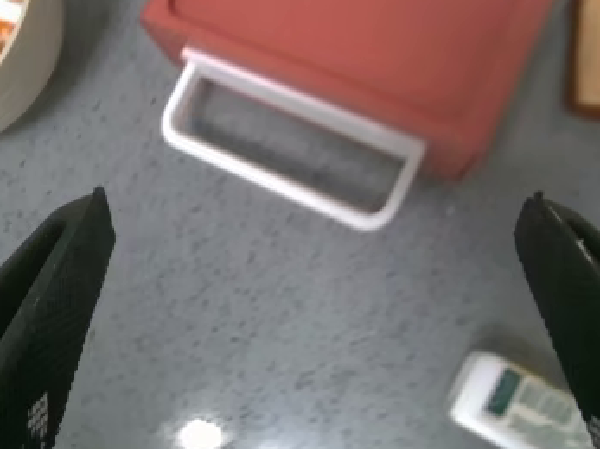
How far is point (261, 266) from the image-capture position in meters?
0.357

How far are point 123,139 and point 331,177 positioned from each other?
14.5 cm

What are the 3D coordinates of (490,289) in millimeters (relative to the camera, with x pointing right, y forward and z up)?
(113, 339, -39)

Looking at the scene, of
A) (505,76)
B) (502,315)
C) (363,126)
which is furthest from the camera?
(502,315)

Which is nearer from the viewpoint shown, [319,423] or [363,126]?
[363,126]

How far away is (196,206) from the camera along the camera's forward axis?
368mm

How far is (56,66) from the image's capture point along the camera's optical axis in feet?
1.300

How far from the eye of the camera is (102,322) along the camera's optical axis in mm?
365

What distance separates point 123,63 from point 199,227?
0.131 meters

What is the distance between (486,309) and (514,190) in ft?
0.243

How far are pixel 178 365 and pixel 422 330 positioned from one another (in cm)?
15.4

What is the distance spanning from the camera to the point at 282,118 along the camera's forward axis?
0.370 m

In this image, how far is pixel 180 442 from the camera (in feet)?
1.139

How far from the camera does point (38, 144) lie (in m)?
0.389

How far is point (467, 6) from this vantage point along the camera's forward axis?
289mm

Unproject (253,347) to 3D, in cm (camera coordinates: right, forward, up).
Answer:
(-3.0, 35.1, -7.8)

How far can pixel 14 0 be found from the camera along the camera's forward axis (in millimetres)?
364

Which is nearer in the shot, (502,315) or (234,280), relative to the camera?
(502,315)

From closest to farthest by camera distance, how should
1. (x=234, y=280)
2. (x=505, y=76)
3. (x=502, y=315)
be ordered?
(x=505, y=76), (x=502, y=315), (x=234, y=280)

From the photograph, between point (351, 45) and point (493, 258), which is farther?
point (493, 258)

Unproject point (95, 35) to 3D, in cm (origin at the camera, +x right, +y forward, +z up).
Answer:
(-14.6, 39.6, 13.5)

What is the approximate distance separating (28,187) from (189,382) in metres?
0.178

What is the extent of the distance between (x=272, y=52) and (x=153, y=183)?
13.2cm
